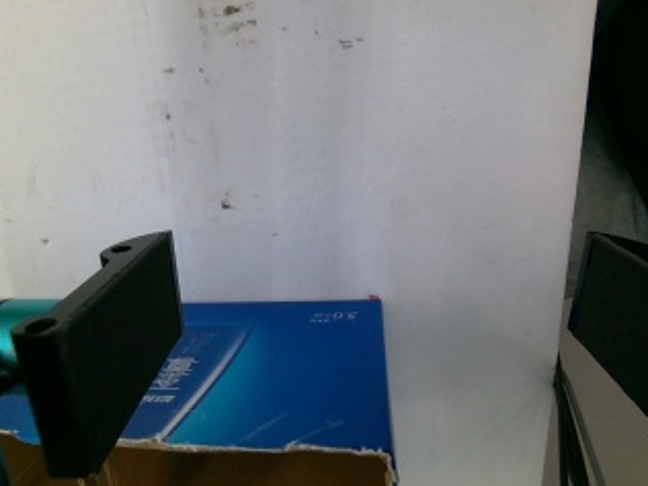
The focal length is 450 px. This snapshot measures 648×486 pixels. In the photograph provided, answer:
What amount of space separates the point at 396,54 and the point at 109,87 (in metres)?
0.21

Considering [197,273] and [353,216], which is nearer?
[353,216]

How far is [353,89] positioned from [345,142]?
0.04 meters

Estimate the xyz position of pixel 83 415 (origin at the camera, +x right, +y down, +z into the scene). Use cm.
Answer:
(-3.7, 2.7, 6.9)

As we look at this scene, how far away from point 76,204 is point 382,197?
0.24 meters

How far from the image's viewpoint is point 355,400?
9.18 inches

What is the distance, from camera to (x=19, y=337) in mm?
64

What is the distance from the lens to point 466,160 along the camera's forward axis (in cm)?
31.7

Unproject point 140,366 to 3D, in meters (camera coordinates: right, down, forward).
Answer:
(-0.035, 0.024, 0.086)

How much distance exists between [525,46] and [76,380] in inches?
12.62

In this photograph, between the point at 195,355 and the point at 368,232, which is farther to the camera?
the point at 368,232

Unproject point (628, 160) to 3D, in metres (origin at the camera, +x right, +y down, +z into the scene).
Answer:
(0.273, -0.074, 0.388)

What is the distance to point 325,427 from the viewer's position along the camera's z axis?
21.3 centimetres

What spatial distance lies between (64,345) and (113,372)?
0.01 metres

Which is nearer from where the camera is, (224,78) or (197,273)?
(224,78)

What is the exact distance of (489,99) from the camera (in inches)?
11.95

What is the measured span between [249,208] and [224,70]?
9.9 cm

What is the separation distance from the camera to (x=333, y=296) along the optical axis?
0.36 meters

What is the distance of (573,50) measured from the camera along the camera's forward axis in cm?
28.9

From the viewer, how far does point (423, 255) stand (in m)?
0.34

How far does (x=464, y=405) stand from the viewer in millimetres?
378

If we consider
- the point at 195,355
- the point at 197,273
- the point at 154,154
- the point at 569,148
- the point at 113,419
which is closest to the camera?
the point at 113,419

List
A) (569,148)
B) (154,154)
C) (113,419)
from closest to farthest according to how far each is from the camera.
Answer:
1. (113,419)
2. (569,148)
3. (154,154)
